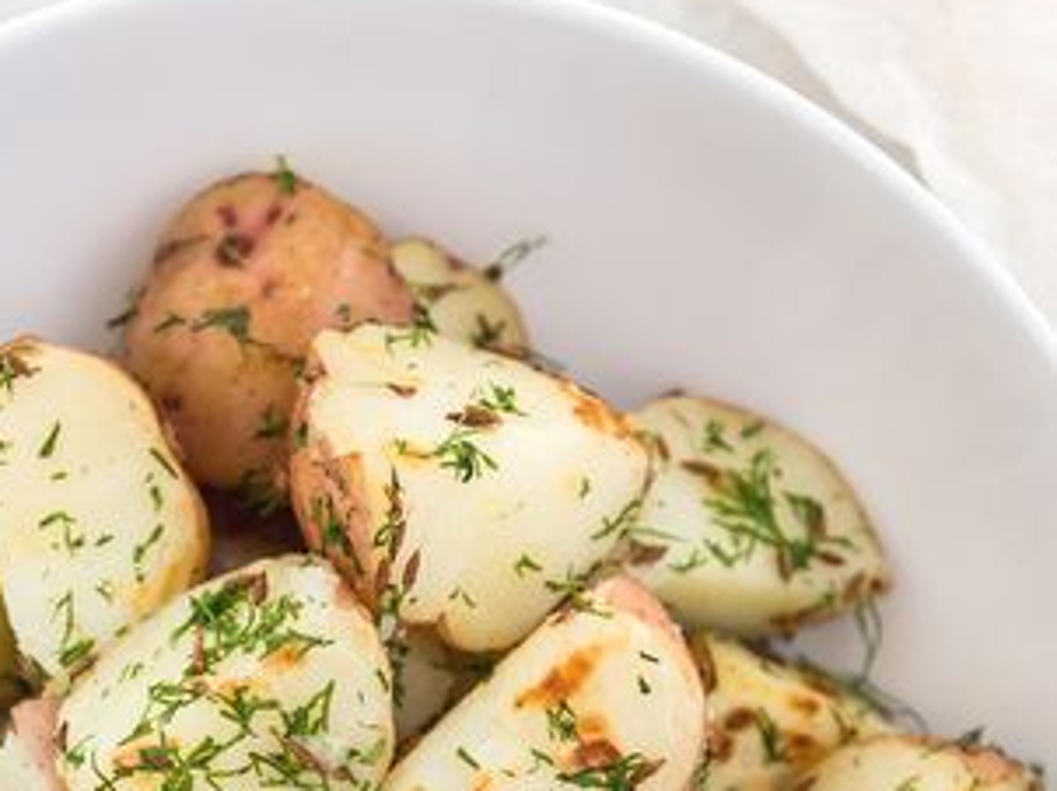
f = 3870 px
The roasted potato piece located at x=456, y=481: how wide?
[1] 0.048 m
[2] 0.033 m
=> 2
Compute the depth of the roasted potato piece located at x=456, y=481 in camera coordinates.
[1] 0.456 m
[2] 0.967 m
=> 1
